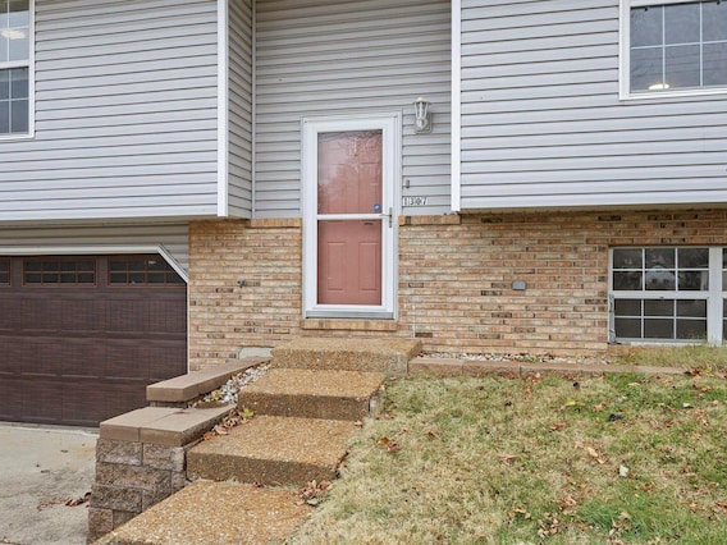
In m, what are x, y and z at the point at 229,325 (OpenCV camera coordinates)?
(-1.52, 0.60, 6.76)

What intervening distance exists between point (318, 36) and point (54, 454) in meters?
5.36

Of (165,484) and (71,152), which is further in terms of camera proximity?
(71,152)

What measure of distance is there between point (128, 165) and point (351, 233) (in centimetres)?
251

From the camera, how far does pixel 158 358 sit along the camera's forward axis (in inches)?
281

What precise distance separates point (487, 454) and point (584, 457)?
0.59 meters

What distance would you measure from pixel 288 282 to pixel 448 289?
1758 mm

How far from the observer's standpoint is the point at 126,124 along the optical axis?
20.9ft

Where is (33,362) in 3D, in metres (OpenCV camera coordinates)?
(-4.22, 1.16, 7.53)

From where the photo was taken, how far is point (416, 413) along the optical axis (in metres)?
4.48

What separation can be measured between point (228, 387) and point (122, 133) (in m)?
3.04

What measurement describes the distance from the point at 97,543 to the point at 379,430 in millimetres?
1883

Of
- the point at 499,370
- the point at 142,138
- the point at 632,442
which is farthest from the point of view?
the point at 142,138

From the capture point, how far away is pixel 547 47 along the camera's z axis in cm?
551

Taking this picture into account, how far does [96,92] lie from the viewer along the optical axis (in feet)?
21.2

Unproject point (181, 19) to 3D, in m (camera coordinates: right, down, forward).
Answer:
(-1.91, -2.65, 6.21)

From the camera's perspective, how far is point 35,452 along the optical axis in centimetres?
637

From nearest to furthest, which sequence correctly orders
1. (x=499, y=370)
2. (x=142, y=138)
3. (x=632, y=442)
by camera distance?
(x=632, y=442) < (x=499, y=370) < (x=142, y=138)

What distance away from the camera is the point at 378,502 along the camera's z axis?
3.29 metres

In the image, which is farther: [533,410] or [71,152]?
[71,152]

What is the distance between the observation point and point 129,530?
10.6 ft

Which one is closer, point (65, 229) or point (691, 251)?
point (691, 251)

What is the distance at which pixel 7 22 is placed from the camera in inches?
267
